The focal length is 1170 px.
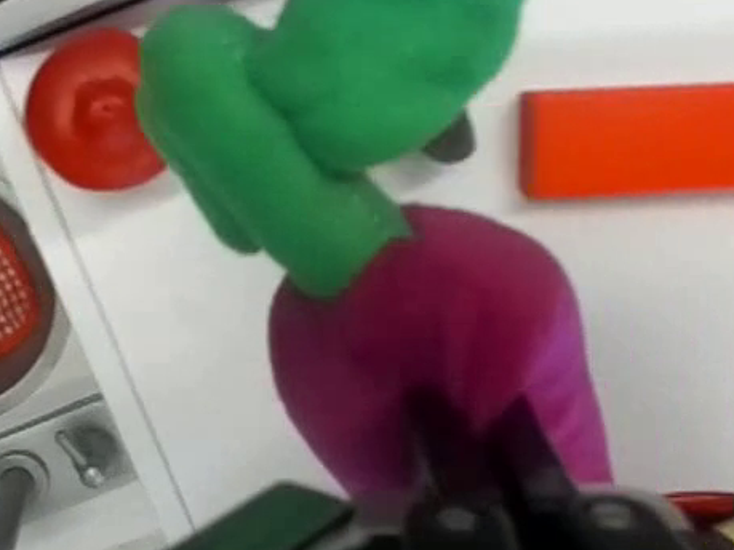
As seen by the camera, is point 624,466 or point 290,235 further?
point 624,466

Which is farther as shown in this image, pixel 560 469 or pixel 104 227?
pixel 104 227

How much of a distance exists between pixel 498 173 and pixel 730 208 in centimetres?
7.1

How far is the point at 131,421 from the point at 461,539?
225 mm

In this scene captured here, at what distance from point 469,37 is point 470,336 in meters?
0.040

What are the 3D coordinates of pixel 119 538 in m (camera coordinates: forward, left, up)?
(0.725, 0.157, -0.167)

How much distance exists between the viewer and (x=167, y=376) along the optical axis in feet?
1.096

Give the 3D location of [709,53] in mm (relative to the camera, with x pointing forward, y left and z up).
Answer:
(347, -96, 62)

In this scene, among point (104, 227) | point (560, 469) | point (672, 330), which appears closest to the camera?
point (560, 469)

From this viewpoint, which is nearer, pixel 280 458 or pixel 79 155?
pixel 79 155

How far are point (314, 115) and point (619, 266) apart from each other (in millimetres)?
212

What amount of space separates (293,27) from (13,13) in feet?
0.551

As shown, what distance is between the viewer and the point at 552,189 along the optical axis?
0.332 m

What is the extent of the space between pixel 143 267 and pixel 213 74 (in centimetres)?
17.3

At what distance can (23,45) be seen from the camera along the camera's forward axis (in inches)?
12.13

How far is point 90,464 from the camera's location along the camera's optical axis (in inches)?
27.28

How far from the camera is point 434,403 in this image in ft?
0.532

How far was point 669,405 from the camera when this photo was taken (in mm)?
363

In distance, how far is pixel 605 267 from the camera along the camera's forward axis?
35.3 centimetres

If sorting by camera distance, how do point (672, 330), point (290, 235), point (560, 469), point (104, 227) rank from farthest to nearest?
point (672, 330) → point (104, 227) → point (290, 235) → point (560, 469)

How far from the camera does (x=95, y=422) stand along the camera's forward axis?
704 millimetres

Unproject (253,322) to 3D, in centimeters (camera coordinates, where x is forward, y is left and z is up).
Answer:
(33.6, 3.3, -1.4)

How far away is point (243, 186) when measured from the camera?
0.547ft
